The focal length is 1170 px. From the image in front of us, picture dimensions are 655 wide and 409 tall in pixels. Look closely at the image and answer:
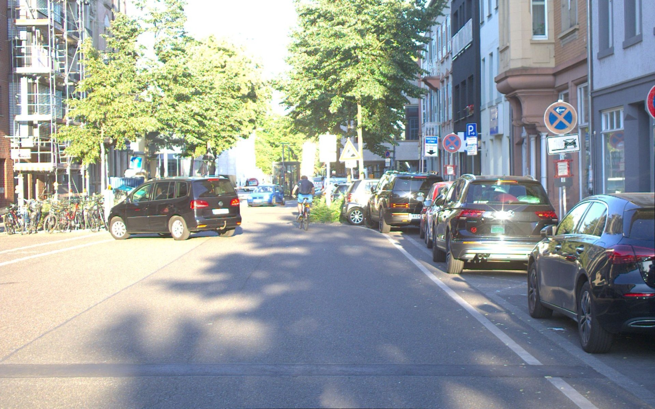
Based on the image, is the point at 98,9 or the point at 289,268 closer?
the point at 289,268

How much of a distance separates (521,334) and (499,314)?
1718 millimetres

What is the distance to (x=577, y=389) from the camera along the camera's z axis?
876 centimetres

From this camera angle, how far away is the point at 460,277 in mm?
18794

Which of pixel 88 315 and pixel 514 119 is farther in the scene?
pixel 514 119

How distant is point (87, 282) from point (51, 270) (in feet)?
10.8

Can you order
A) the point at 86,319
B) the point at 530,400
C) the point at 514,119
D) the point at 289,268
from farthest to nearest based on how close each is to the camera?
the point at 514,119, the point at 289,268, the point at 86,319, the point at 530,400

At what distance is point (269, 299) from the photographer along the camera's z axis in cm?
1509

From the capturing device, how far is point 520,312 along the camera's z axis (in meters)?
14.0

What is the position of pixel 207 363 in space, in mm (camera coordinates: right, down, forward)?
(-993, 1363, 9827)

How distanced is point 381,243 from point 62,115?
25.2m

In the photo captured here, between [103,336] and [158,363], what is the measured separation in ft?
5.31

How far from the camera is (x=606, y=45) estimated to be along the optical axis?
28.2 m

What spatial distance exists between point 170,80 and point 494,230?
3605 centimetres

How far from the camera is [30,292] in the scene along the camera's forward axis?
16520mm

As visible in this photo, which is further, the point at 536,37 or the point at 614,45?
the point at 536,37

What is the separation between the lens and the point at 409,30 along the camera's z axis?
43503 mm

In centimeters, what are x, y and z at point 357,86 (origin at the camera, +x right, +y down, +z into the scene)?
(122, -431, 4470)

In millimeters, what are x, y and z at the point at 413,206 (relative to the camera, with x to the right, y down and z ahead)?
(2408, 164, 31874)

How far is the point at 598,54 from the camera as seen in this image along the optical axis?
28.8 m

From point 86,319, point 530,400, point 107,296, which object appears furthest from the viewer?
point 107,296

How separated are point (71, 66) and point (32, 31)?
3537 millimetres

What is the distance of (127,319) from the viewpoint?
12.8m
